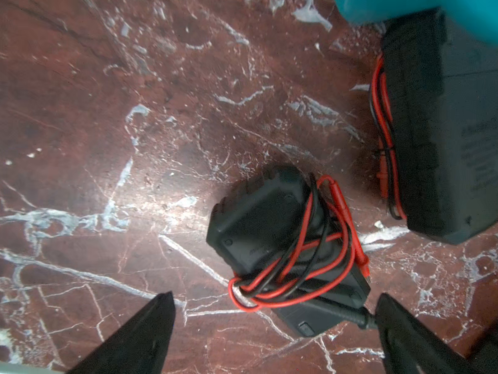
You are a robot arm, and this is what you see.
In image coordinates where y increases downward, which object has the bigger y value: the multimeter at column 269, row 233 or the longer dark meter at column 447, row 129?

the multimeter

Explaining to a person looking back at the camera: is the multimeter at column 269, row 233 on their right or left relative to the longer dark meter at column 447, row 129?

right

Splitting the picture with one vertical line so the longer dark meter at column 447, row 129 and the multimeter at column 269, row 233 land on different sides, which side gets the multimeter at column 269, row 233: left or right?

left

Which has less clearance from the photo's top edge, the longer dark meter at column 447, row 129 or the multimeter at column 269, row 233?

the longer dark meter

